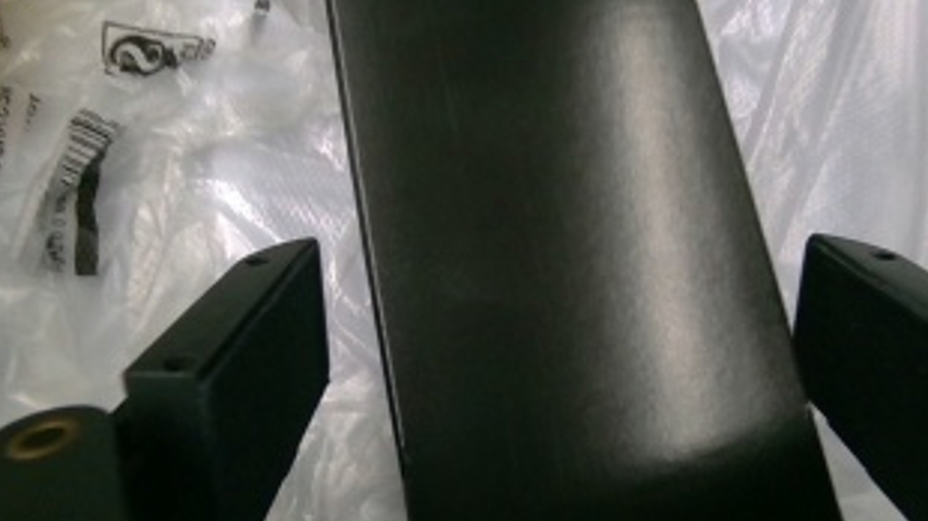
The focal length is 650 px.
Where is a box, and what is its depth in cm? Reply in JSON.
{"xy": [573, 241], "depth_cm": 7.4}
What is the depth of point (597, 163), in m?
0.076
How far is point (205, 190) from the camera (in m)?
0.128
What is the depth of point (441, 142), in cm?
7.6
